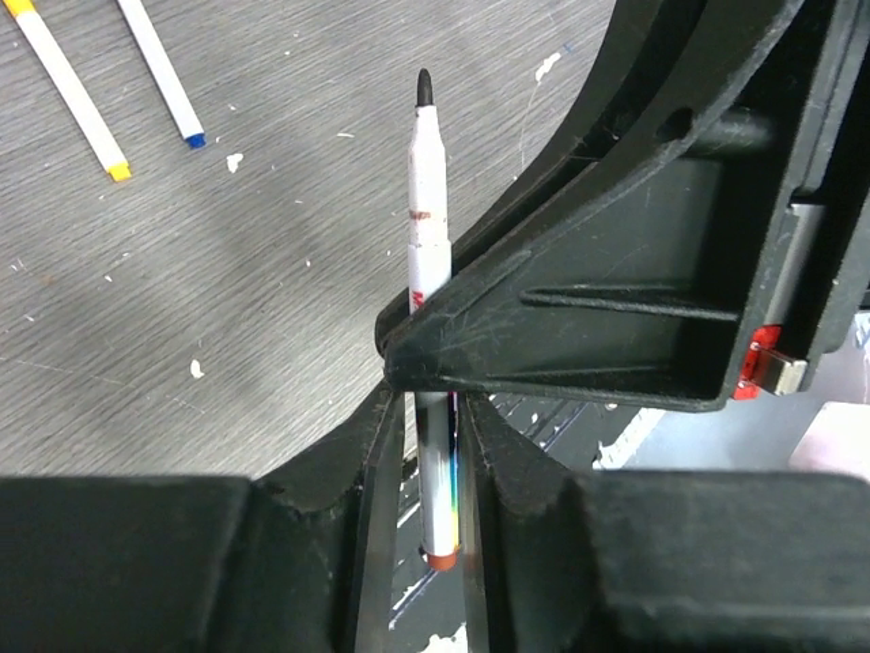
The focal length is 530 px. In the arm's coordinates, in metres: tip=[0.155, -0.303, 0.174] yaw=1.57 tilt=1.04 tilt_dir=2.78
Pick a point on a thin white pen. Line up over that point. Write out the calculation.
Thin white pen: pixel (180, 105)
Going straight down, the gripper lands at: (275, 371)
Offset right in the image ~ -0.053 m
Offset up in the image ~ 0.127 m
Image right, in the arm's axes = (cos(yaw), sin(yaw)) = (cos(1.57), sin(1.57)) = (0.001, 1.000)
Image up, in the arm's axes = (-sin(yaw), cos(yaw)) = (-1.000, 0.001)
Move = offset right * image right + offset up * image up = -0.053 * (0.001, 1.000) + 0.127 * (-1.000, 0.001) = (-0.127, -0.053) m
Goal = tip + move = (0.155, -0.303) + (-0.127, -0.053) = (0.028, -0.356) m
Length of the move = sqrt((-0.127)**2 + (-0.053)**2) = 0.138 m
Lined up already (within 0.02 m)? 0.138 >= 0.02, so no
